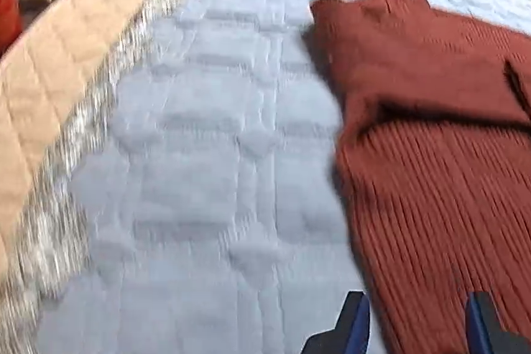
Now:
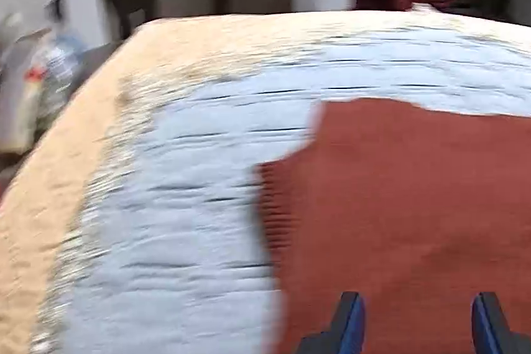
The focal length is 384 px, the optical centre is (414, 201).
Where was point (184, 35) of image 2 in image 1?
out of view
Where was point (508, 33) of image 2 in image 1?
out of view
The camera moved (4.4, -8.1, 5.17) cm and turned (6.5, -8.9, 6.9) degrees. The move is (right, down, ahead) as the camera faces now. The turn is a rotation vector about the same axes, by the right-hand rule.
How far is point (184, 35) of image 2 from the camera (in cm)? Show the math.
Same point in image 1: out of view, so can't triangulate
Depth by eye ≈ 41.5 cm
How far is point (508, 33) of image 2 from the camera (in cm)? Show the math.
Same point in image 1: out of view, so can't triangulate
Depth by eye ≈ 49.4 cm
